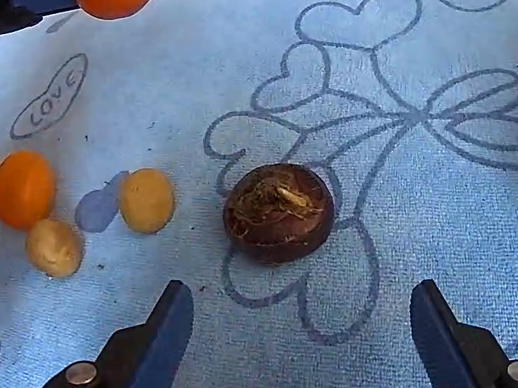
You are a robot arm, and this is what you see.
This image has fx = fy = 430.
To line the small brown fruit near (x=52, y=244) up horizontally with the dark fruit near (x=277, y=216) in the image, which way should it not slide, right or left?
(A) left
(B) right
A
If you stood behind the lens, would the small brown fruit near (x=52, y=244) be on your right compared to the dark fruit near (x=277, y=216)?
(A) yes
(B) no
B
